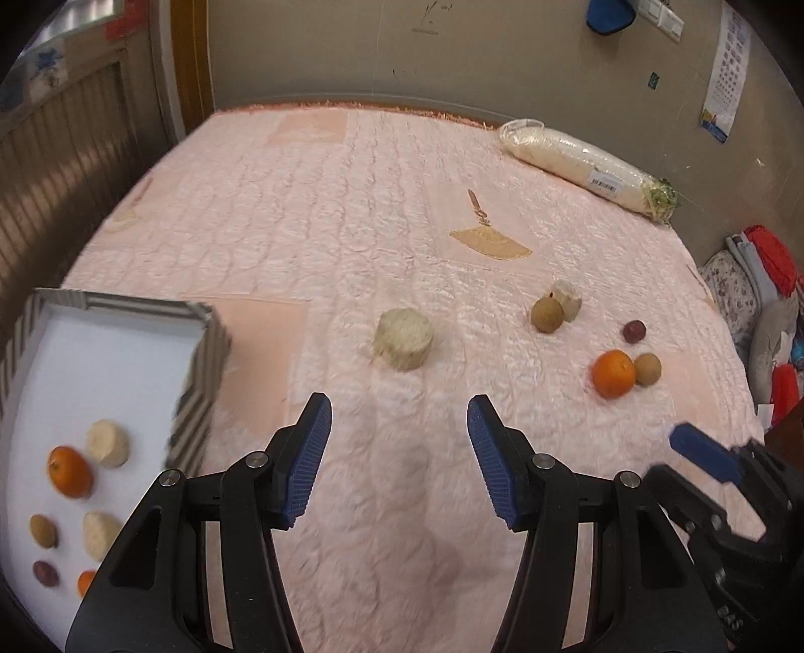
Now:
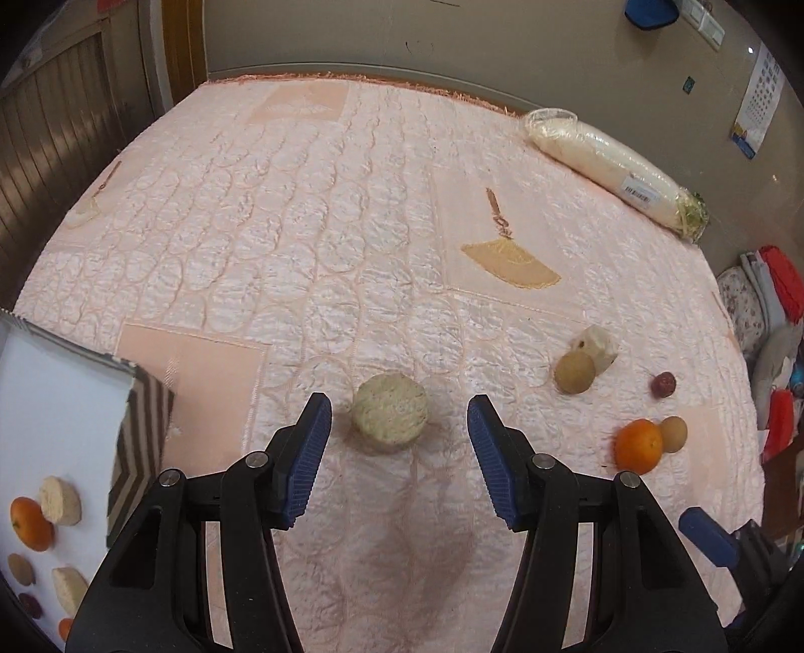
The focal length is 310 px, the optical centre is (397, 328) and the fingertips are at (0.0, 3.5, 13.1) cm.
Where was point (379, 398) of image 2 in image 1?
[395, 324]
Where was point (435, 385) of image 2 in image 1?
[436, 324]
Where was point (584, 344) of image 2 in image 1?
[553, 294]
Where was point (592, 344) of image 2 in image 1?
[559, 293]
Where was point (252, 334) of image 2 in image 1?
[295, 294]
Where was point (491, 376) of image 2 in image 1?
[479, 318]
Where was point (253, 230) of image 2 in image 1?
[286, 225]
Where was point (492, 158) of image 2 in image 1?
[473, 167]
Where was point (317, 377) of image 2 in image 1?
[347, 320]
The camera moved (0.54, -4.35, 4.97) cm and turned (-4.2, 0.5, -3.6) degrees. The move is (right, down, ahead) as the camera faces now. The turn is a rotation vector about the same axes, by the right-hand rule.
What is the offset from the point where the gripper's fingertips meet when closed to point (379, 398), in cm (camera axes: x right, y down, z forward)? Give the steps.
Same point in image 1: (395, 324)
Lens distortion: small
Without the rotation = (395, 324) rotated by (4.2, -0.5, 3.6) degrees = (393, 301)
Disparity in y = 301 − 398 = -97 px
Pixels from centre = 301 − 328 = -27 px
Depth = (focal length × move down − pixels from centre × move ahead) / disparity = (310 × (-4.35) − (-27) × 4.97) / (-97) = (-1348.5 − (-134.19)) / (-97) = -1214.31 / (-97) = 12.5 cm
Right of the camera = (x − centre x) × depth / focal length = (379 − 397) × 12.5 / 310 = -0.7 cm
Down from the camera = (y − centre y) × depth / focal length = (398 − 328) × 12.5 / 310 = 2.8 cm
From the fingertips = (right, down, depth) − fingertips = (-0.7, 2.8, 12.5) − (0.0, 3.5, 13.1) = (-0.7, -0.7, -0.6) cm
Is that point where the fingertips would close? yes
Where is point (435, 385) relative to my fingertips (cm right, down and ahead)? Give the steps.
Same point in image 1: (436, 324)
Lens distortion: small
Without the rotation = (436, 324) rotated by (4.2, -0.5, 3.6) degrees = (434, 304)
Disparity in y = 304 − 385 = -81 px
Pixels from centre = 304 − 328 = -24 px
Depth = (focal length × move down − pixels from centre × move ahead) / disparity = (310 × (-4.35) − (-24) × 4.97) / (-81) = (-1348.5 − (-119.28)) / (-81) = -1229.22 / (-81) = 15.2 cm
Right of the camera = (x − centre x) × depth / focal length = (435 − 397) × 15.2 / 310 = 1.9 cm
Down from the camera = (y − centre y) × depth / focal length = (385 − 328) × 15.2 / 310 = 2.8 cm
From the fingertips = (right, down, depth) − fingertips = (1.9, 2.8, 15.2) − (0.0, 3.5, 13.1) = (1.9, -0.7, 2.1) cm
Is that point where the fingertips would close? no
